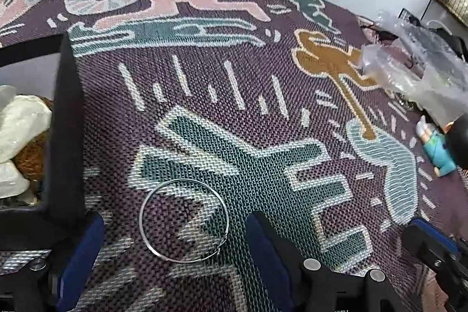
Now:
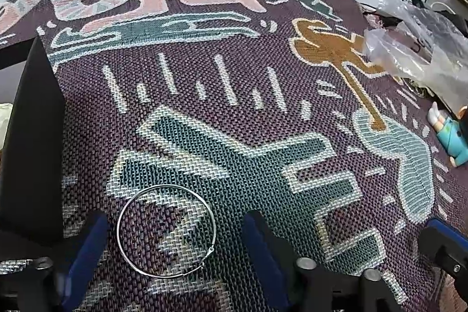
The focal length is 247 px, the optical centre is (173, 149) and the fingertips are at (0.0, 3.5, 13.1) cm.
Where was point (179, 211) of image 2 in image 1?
[196, 203]
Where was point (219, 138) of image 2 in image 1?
[230, 139]
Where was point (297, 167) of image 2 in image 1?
[297, 168]
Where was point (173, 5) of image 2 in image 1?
[182, 8]
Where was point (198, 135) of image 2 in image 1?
[211, 135]
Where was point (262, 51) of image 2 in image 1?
[267, 59]
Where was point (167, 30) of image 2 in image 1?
[179, 33]
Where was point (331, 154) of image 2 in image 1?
[326, 158]
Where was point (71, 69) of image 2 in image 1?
[87, 64]
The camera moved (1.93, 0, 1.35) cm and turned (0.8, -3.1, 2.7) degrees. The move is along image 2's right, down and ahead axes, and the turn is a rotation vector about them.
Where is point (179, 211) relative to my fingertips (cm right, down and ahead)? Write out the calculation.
In image 1: (196, 203)
Lens distortion: small
With the camera's turn undone = (196, 203) rotated by (-0.8, 3.1, -2.7) degrees = (212, 206)
Shift in x = 212 - 179 = 33 px
Pixels from centre = 212 - 173 = 39 px
Depth = (focal length * move right - pixels from centre * move ahead) / shift = (247 * 1.93 - 39 * 1.35) / 33 = (476.71 - 52.65) / 33 = 424.06 / 33 = 12.9 cm
Right of the camera = (x - centre x) * depth / focal length = (179 - 173) * 12.9 / 247 = 0.3 cm
Down from the camera = (y - centre y) * depth / focal length = (211 - 149) * 12.9 / 247 = 3.2 cm
Offset = (right, down, depth) - fingertips = (0.3, 3.2, 12.9) - (0.0, 3.5, 13.1) = (0.3, -0.3, -0.2) cm
Between the fingers? yes
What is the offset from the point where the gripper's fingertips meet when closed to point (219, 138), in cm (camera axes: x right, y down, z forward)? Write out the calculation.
In image 1: (230, 139)
Lens distortion: small
With the camera's turn undone = (230, 139) rotated by (-0.8, 3.1, -2.7) degrees = (244, 139)
Shift in x = 244 - 219 = 25 px
Pixels from centre = 244 - 173 = 71 px
Depth = (focal length * move right - pixels from centre * move ahead) / shift = (247 * 1.93 - 71 * 1.35) / 25 = (476.71 - 95.85) / 25 = 380.86 / 25 = 15.2 cm
Right of the camera = (x - centre x) * depth / focal length = (219 - 173) * 15.2 / 247 = 2.8 cm
Down from the camera = (y - centre y) * depth / focal length = (138 - 149) * 15.2 / 247 = -0.7 cm
Offset = (right, down, depth) - fingertips = (2.8, -0.7, 15.2) - (0.0, 3.5, 13.1) = (2.8, -4.2, 2.1) cm
Between the fingers? no
